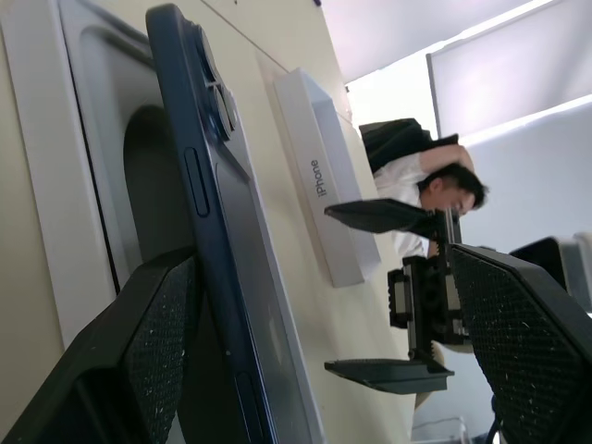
Pixel (30, 199) vs pixel (157, 336): is the first one nearer the camera? Yes or no?
Answer: No
Quick one: depth of the person?
Answer: 1133mm
